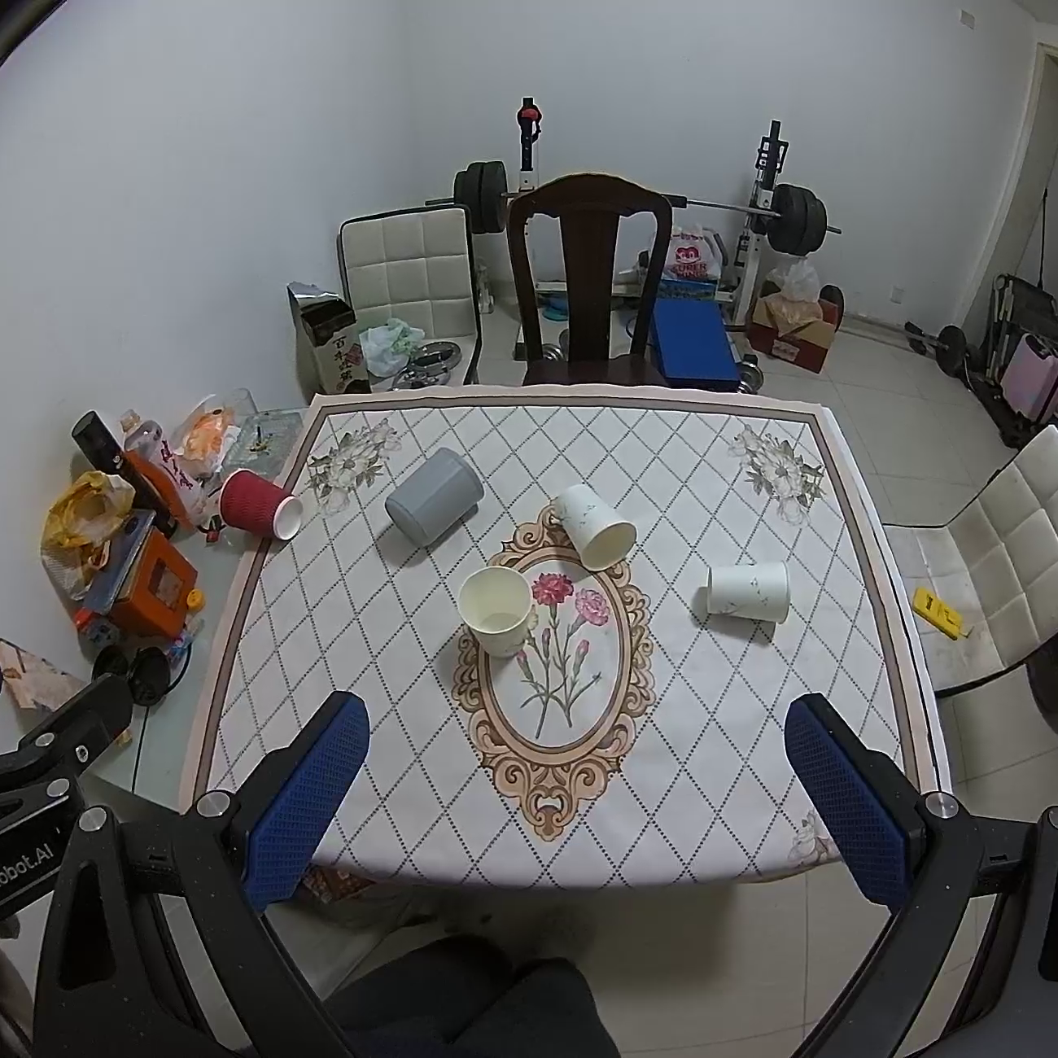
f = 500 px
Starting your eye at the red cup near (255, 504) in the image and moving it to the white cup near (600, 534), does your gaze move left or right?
right
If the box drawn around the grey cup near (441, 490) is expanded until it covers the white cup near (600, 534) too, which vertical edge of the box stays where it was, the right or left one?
left
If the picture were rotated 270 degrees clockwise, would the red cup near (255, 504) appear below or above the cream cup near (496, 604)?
below
